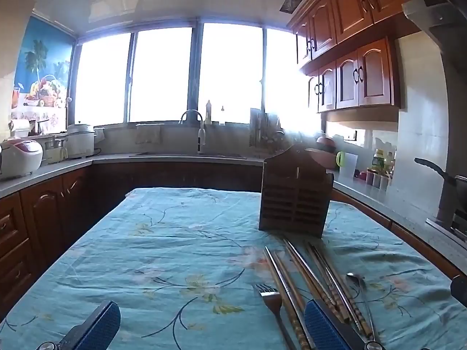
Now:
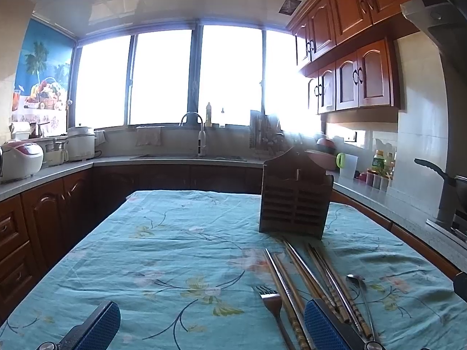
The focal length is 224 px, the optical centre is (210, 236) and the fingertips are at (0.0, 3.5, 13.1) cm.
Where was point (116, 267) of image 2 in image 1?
[115, 264]
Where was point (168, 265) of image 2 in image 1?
[168, 262]
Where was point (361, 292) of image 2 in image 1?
[361, 291]
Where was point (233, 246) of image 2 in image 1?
[233, 244]
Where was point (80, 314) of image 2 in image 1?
[79, 312]
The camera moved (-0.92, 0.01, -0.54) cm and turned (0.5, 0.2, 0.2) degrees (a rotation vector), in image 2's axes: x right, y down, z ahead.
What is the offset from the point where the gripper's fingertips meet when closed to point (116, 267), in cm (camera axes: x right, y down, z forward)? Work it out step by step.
Match in image 1: (115, 264)
Lens distortion: small
Without the rotation = (115, 264) rotated by (-0.5, -0.2, -0.2) degrees = (114, 266)
Parallax in x = 114 - 116 = -2 px, too small to triangulate
Depth ≈ 30.8 cm
Right of the camera ≈ -13.9 cm
Down from the camera ≈ 4.6 cm
From the fingertips = (right, down, depth) - fingertips = (-13.9, 4.6, 30.8) - (0.0, 3.5, 13.1) = (-13.9, 1.1, 17.7) cm
If I closed now, would that point be between the fingertips? no
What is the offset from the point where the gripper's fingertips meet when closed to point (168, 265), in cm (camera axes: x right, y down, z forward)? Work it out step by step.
Match in image 1: (168, 262)
Lens distortion: small
Without the rotation = (168, 262) rotated by (-0.5, -0.2, -0.2) degrees = (167, 264)
Parallax in x = 167 - 168 = -1 px, too small to triangulate
Depth ≈ 32.3 cm
Right of the camera ≈ -6.2 cm
Down from the camera ≈ 4.3 cm
From the fingertips = (right, down, depth) - fingertips = (-6.2, 4.3, 32.3) - (0.0, 3.5, 13.1) = (-6.2, 0.8, 19.2) cm
If I closed now, would that point be between the fingertips? no
